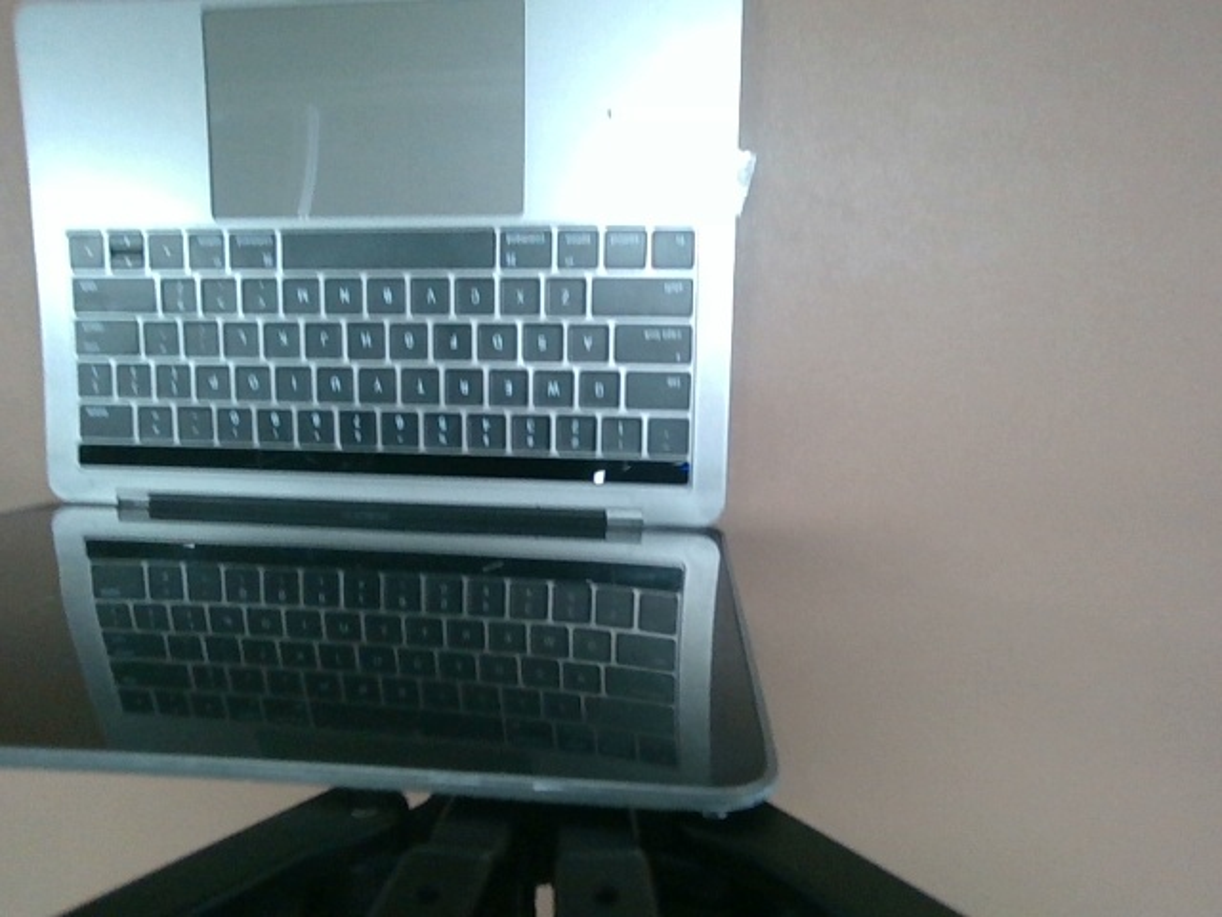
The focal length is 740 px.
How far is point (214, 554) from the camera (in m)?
0.282
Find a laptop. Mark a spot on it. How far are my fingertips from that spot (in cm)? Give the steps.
Where the fingertips would meet: at (567, 730), depth ≈ 16.4 cm
Laptop: at (371, 253), depth ≈ 30.2 cm
Forward = object depth - fingertip depth = 30.2 - 16.4 = 13.8 cm
Right of the fingertips ≈ -8.9 cm
Down from the fingertips ≈ -14.5 cm
Distance = √(forward² + right² + down²) = √(13.8² + (-8.9)² + (-14.5)²) = 21.9 cm
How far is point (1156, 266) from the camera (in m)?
0.279
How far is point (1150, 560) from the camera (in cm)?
29.2
